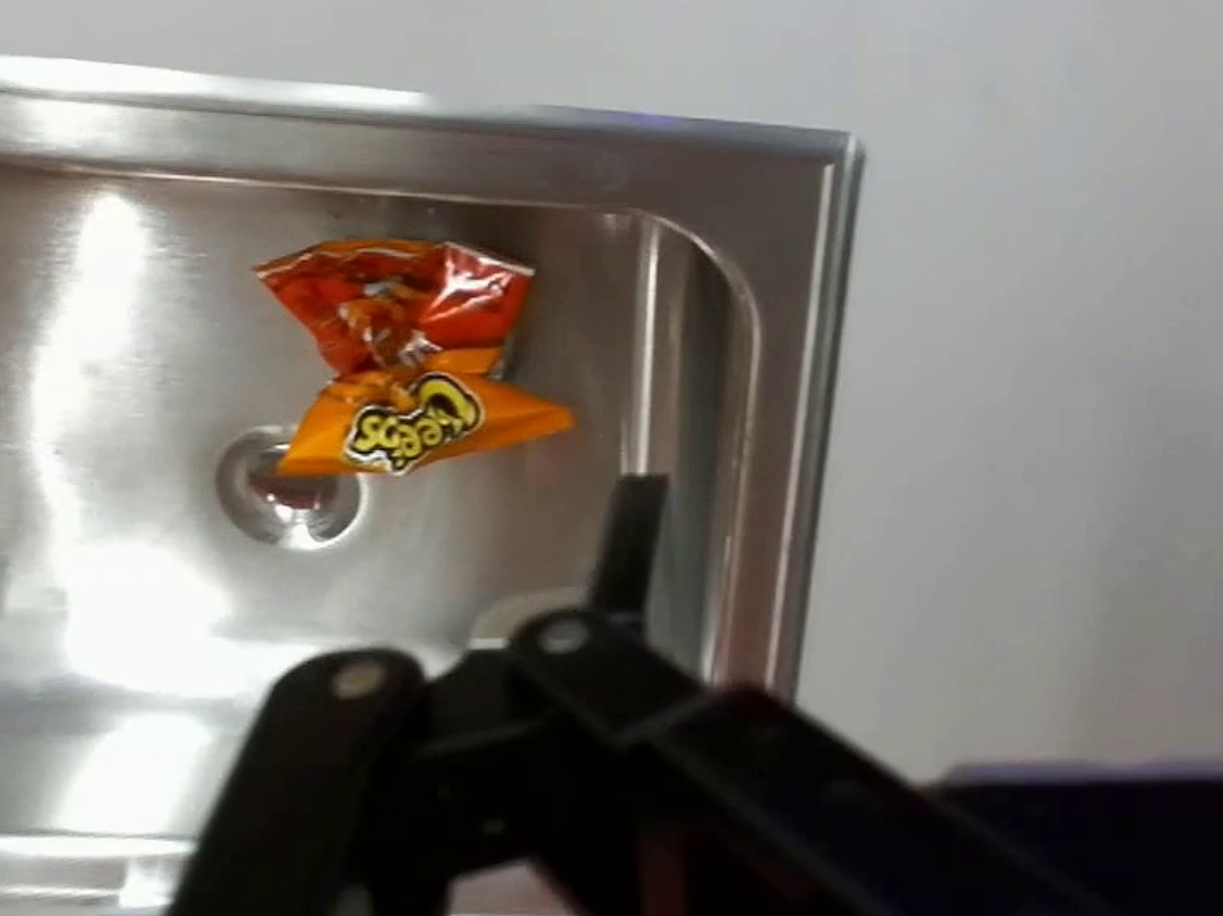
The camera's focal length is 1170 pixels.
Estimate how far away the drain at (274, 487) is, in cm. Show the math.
Real size ≈ 6.7 cm
Opposite edges: (223, 453), (341, 533)
Size in the image = √((341 - 223)² + (533 - 453)²) = 143 px
Distance from the camera = focal length × real size / size in the image = 1170 × 6.7 / 143 = 54.8 cm
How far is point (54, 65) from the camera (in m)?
0.362
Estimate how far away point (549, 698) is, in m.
0.107
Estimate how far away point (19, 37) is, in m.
0.380
